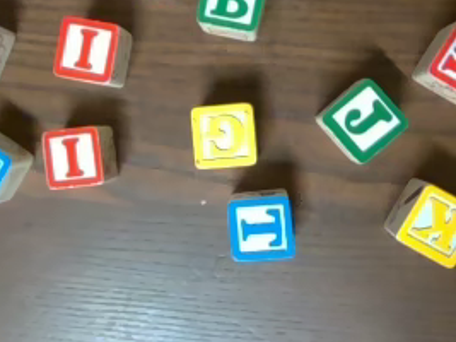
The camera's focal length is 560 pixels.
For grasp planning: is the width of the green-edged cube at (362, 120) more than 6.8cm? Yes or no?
No
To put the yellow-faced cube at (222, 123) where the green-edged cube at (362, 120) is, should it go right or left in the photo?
right
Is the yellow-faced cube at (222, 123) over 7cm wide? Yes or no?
No
